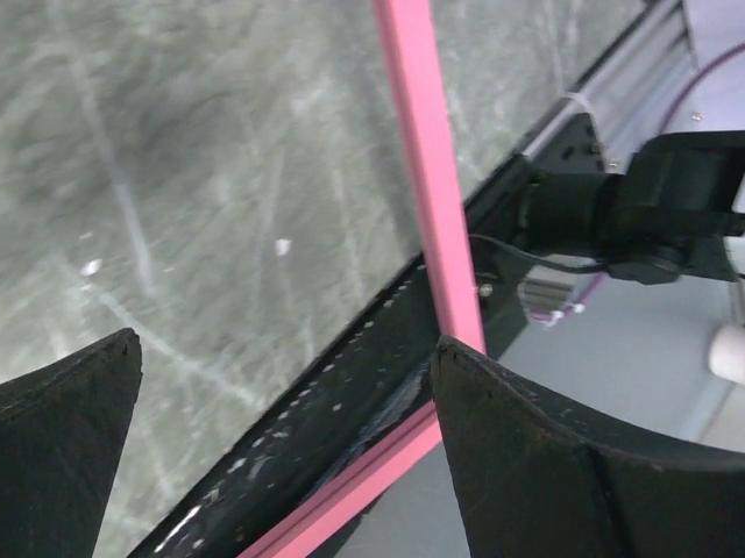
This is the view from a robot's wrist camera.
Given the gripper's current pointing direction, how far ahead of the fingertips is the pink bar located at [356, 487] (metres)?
0.017 m
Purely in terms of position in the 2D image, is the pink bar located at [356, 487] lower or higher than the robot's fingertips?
lower
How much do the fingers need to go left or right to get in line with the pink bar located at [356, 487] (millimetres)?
37 mm to the right
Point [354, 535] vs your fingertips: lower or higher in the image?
lower
